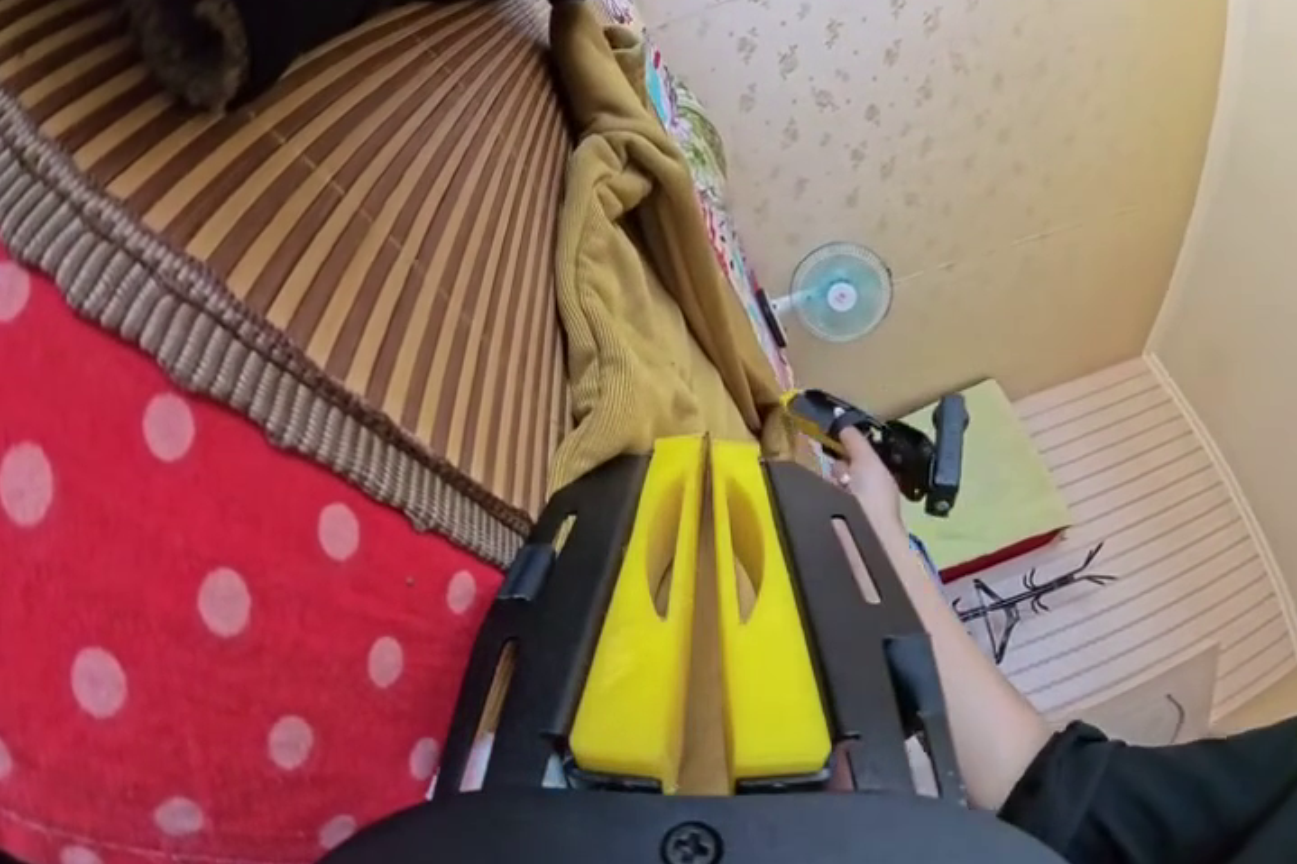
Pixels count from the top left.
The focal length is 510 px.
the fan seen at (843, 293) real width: 0.4 m
